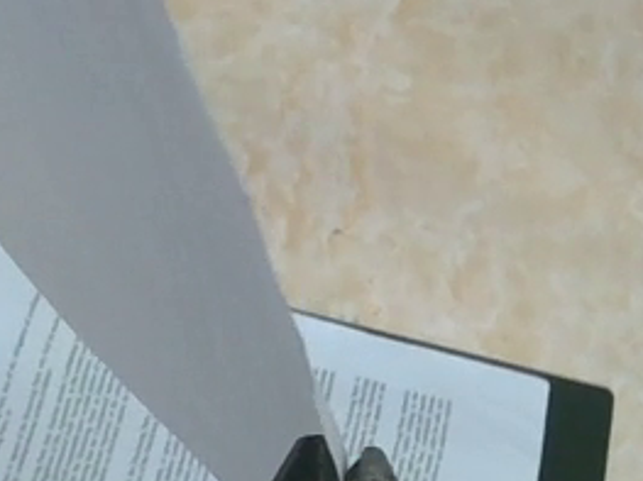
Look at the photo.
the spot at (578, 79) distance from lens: 25.2 in.
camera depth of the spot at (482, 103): 24.5 in.
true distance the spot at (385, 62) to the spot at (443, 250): 4.8 in.
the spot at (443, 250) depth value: 22.7 in.
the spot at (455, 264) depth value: 22.7 in.
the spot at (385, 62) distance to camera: 24.7 in.
